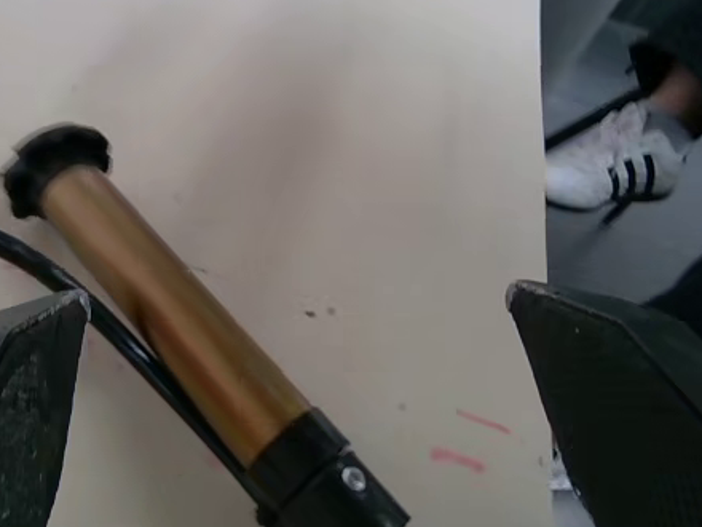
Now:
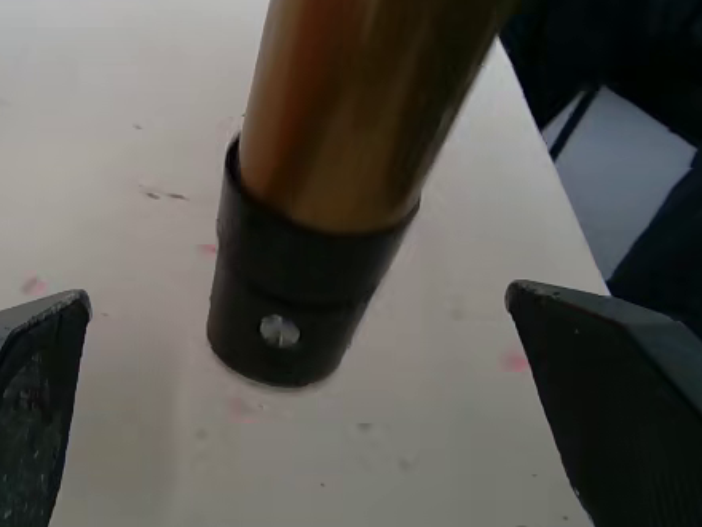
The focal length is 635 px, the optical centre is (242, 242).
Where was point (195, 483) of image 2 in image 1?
[155, 512]
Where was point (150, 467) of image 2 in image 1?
[128, 495]
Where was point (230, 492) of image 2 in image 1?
[177, 523]
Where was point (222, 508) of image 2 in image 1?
out of view
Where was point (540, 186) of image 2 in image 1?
hidden
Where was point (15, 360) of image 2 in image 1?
on the gripper
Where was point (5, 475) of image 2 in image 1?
on the gripper
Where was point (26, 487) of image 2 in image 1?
on the gripper
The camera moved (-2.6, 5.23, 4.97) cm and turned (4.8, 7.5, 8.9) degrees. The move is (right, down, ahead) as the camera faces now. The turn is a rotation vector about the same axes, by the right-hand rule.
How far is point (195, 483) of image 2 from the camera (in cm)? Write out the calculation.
Match in image 1: (155, 512)
Lens distortion: small
Without the rotation = (155, 512) rotated by (-4.8, -7.5, -8.9) degrees = (114, 602)
Parallax in y = 602 - 483 = 119 px
Pixels from centre = 602 - 242 = 360 px
Depth = (focal length · move down - pixels from centre · move ahead) / parallax = (635 · 5.23 - 360 · 4.97) / 119 = (3321.05 - 1789.2) / 119 = 1531.85 / 119 = 12.9 cm
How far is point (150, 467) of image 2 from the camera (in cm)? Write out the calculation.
Match in image 1: (128, 495)
Lens distortion: small
Without the rotation = (128, 495) rotated by (-4.8, -7.5, -8.9) degrees = (82, 590)
Parallax in y = 590 - 467 = 123 px
Pixels from centre = 590 - 242 = 348 px
Depth = (focal length · move down - pixels from centre · move ahead) / parallax = (635 · 5.23 - 348 · 4.97) / 123 = (3321.05 - 1729.56) / 123 = 1591.49 / 123 = 12.9 cm
